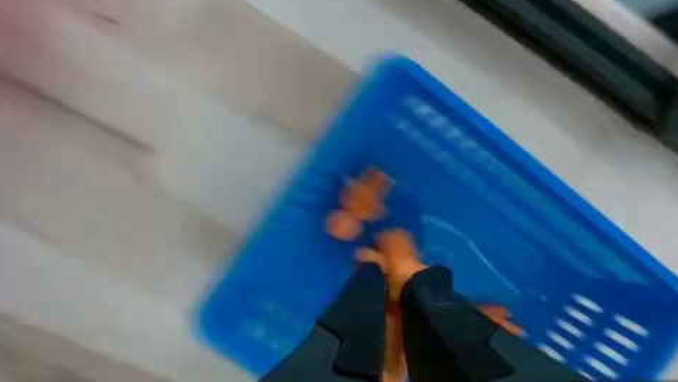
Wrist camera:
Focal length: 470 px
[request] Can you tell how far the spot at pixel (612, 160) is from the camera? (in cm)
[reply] 22 centimetres
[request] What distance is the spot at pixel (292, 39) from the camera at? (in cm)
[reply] 21 centimetres
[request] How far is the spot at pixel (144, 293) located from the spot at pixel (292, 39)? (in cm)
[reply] 13 centimetres
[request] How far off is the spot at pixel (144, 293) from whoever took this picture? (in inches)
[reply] 8 inches
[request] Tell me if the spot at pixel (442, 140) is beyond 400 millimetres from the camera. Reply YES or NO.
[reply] NO
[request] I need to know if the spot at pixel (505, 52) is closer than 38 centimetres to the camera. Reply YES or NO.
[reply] YES
